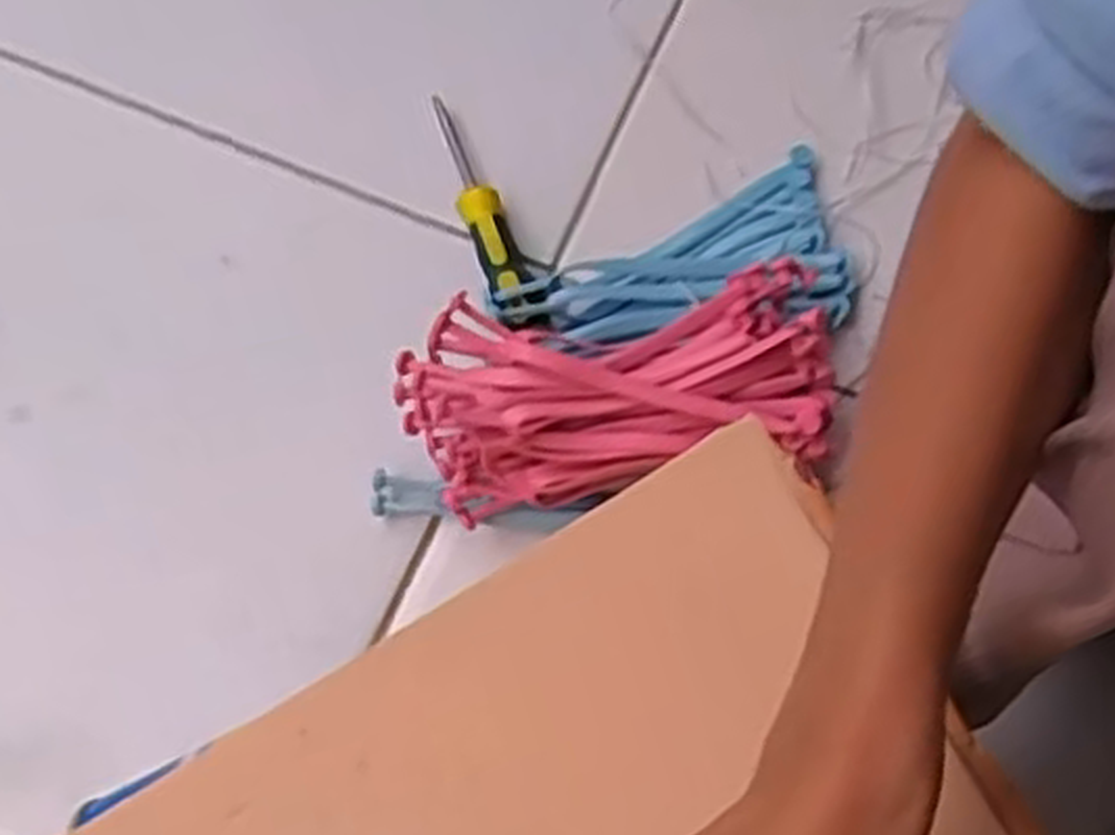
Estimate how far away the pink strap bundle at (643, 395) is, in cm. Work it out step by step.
Edges: (399, 418), (831, 351)
Physical size ≈ 22.3 cm
Apparent size = √((831 - 399)² + (418 - 351)²) = 437 px
Focal length ≈ 1220 px
Distance from the camera = focal length · physical size / apparent size = 1220 · 22.3 / 437 = 62.3 cm
